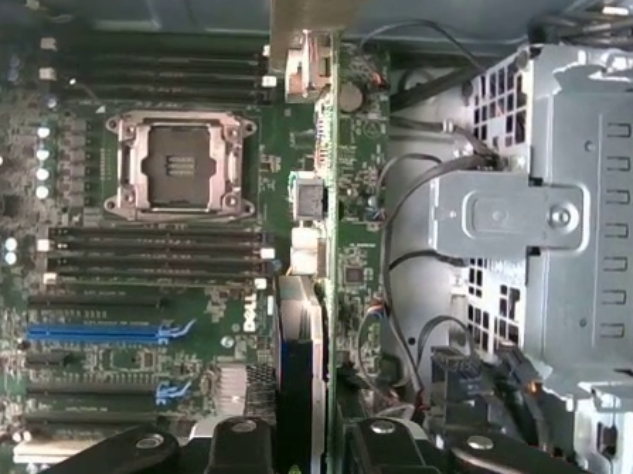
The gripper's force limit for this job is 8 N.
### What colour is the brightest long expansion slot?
The brightest long expansion slot is blue.

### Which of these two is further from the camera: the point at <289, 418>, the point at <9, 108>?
The point at <9, 108>.

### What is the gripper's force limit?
The gripper's force limit is 8 N.

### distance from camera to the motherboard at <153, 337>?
14.7 inches.

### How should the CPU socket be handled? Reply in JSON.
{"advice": "Avoid touching the contacts inside the socket and keep tools clear of it."}

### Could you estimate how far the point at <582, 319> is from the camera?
12.8 inches.

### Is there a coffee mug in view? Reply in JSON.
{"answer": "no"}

